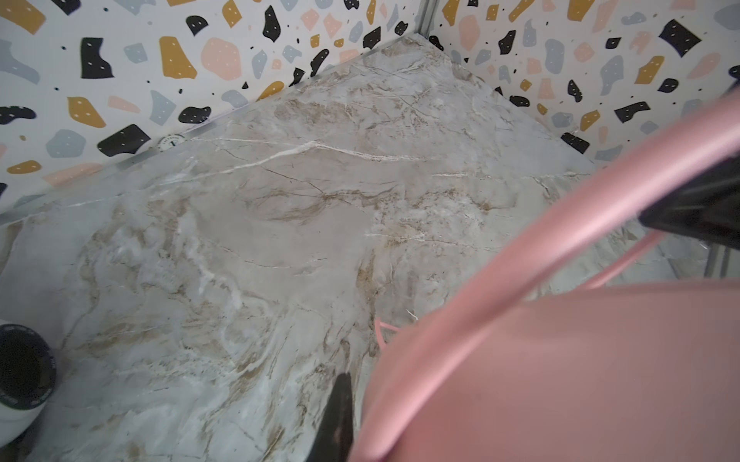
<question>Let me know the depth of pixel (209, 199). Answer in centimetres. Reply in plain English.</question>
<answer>Pixel (209, 199) sits 35.0 cm from the camera.</answer>
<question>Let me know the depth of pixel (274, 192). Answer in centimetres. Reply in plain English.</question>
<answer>Pixel (274, 192) sits 37.0 cm from the camera.</answer>
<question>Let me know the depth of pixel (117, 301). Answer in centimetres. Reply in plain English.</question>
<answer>Pixel (117, 301) sits 28.2 cm from the camera.</answer>
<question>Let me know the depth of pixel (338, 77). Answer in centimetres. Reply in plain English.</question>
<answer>Pixel (338, 77) sits 50.0 cm from the camera.</answer>
